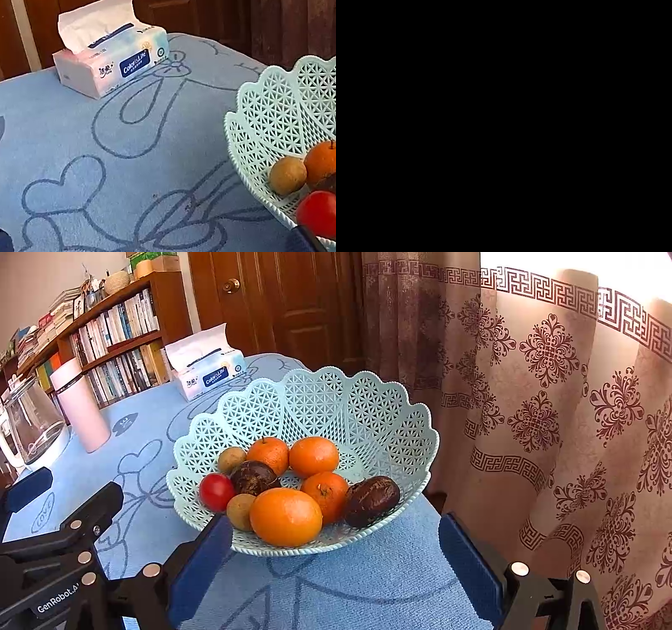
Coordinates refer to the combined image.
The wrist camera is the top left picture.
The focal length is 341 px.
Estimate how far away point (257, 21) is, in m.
0.95
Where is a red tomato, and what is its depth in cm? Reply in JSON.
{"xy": [321, 213], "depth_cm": 16.1}
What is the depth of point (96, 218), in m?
0.24
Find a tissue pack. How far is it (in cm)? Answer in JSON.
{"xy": [111, 56], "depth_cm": 38.6}
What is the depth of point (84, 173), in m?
0.28
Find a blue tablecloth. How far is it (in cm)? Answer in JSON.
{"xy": [130, 155], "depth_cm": 29.3}
